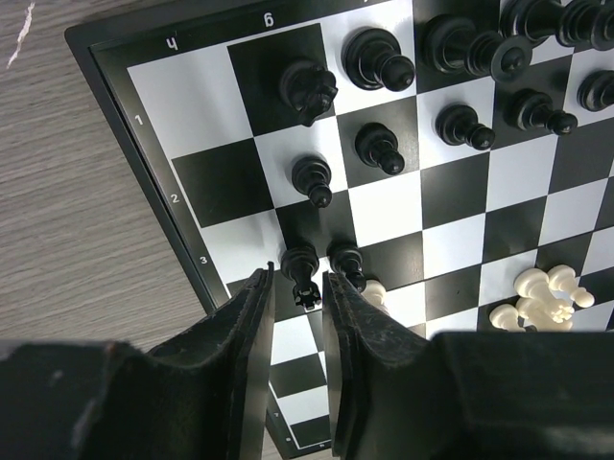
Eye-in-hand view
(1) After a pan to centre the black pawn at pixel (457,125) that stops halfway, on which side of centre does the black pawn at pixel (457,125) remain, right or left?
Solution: right
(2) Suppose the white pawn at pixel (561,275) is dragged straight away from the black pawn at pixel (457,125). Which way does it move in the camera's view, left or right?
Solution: right
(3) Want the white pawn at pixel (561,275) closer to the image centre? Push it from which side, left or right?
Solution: right
